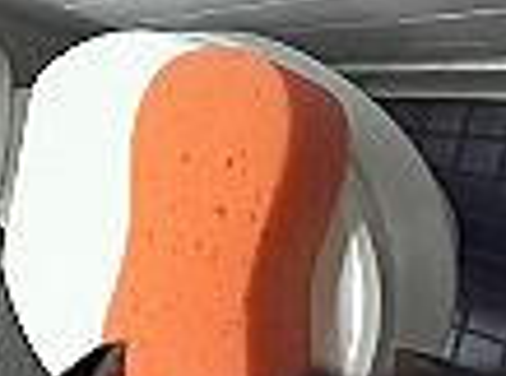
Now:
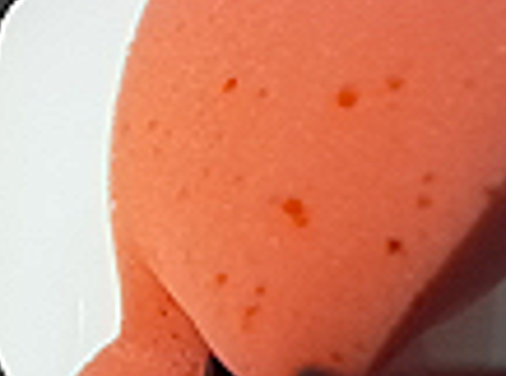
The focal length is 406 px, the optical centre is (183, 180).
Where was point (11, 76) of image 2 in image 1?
[41, 122]
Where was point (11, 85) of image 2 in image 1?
[41, 129]
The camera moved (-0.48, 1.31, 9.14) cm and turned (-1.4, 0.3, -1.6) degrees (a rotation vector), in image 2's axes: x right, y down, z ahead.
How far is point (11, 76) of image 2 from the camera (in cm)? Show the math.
In image 1: (41, 122)
Lens distortion: small
With the camera's turn undone = (41, 122) rotated by (1.4, -0.3, 1.6) degrees = (40, 108)
Parallax in y = 108 - 76 = 32 px
Pixels from centre = 108 - 180 = -72 px
Depth = (focal length * move down - pixels from centre * move ahead) / parallax = (406 * 1.31 - (-72) * 9.14) / 32 = (531.86 - (-658.08)) / 32 = 1189.94 / 32 = 37.2 cm
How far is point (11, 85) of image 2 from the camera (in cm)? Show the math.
In image 1: (41, 129)
Lens distortion: small
With the camera's turn undone = (41, 129) rotated by (1.4, -0.3, 1.6) degrees = (40, 115)
Parallax in y = 115 - 85 = 30 px
Pixels from centre = 115 - 180 = -65 px
Depth = (focal length * move down - pixels from centre * move ahead) / parallax = (406 * 1.31 - (-65) * 9.14) / 30 = (531.86 - (-594.1)) / 30 = 1125.96 / 30 = 37.5 cm
